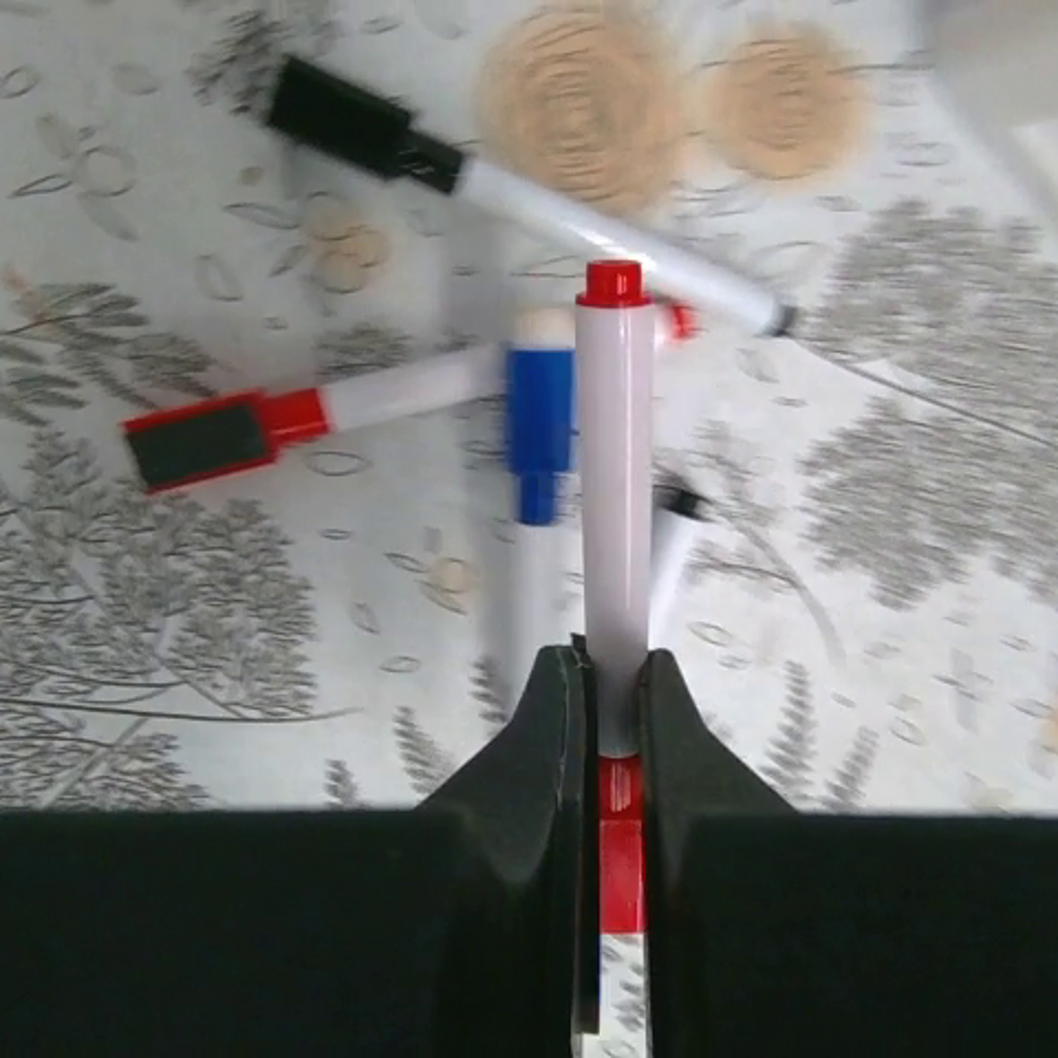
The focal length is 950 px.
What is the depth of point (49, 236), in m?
0.161
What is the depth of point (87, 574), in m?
0.175
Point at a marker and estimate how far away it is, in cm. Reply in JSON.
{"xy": [333, 115], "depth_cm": 15.8}
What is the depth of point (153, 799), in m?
0.188
